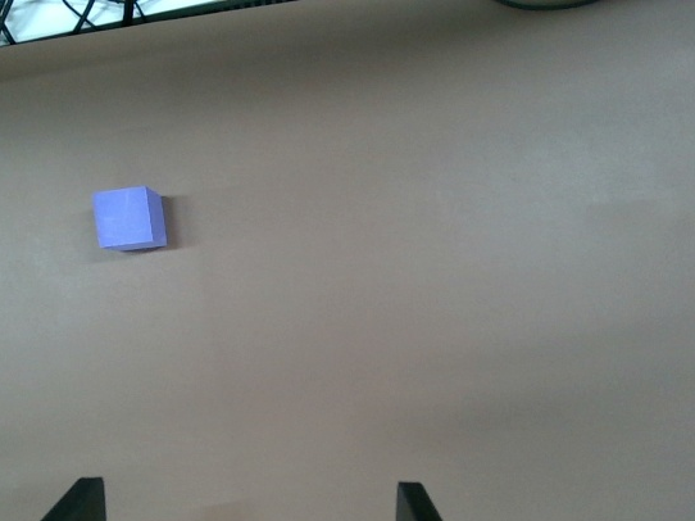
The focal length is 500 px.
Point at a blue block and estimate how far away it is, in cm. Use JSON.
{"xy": [128, 214], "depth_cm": 53.3}
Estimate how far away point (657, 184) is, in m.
0.585
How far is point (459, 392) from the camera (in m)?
0.601
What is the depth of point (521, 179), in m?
0.586
